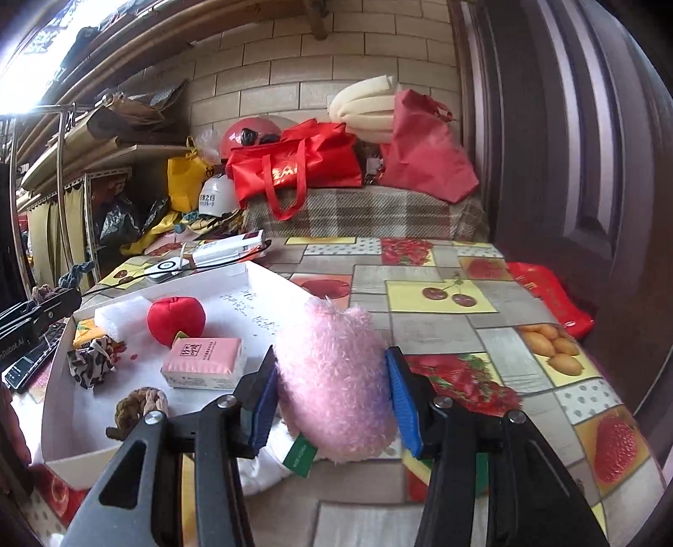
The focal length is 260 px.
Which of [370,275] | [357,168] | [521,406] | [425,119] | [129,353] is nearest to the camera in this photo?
[521,406]

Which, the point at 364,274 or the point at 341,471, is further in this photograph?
the point at 364,274

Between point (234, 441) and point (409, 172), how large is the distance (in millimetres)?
708

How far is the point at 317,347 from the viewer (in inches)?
4.07

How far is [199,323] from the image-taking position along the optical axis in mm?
249

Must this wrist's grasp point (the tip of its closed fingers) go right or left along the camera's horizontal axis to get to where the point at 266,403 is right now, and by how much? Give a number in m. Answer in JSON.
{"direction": "left", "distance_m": 0.025}

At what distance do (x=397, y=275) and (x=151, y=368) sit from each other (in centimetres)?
38.2

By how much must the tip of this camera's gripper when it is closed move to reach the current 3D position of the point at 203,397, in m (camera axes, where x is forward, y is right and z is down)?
(0.058, -0.112, 0.059)

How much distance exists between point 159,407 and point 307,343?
0.475ft

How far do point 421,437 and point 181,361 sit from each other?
20.0 centimetres

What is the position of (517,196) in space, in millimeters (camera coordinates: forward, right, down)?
(586, 535, -257)

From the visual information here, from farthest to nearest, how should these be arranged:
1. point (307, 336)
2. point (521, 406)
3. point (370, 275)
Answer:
point (370, 275), point (521, 406), point (307, 336)

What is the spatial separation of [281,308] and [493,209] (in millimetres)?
673

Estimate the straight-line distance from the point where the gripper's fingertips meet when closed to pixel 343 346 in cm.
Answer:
2.6

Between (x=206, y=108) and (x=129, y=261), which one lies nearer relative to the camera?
(x=129, y=261)

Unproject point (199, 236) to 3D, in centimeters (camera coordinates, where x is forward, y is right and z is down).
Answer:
(79.6, -46.3, -16.8)

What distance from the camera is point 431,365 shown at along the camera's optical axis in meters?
0.233

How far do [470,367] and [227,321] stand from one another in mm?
279

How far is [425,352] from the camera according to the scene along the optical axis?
0.250m

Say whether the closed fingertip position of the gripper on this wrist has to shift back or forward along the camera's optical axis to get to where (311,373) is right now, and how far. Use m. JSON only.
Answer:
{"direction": "back", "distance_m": 0.031}

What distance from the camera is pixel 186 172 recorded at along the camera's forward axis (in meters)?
0.781

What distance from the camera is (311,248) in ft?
1.781

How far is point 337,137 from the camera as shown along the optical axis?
2.126ft

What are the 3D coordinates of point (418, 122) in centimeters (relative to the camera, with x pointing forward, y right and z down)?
(58.2, 23.0, -44.3)

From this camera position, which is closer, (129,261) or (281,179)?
(129,261)

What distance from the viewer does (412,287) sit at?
390mm

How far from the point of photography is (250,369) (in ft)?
0.738
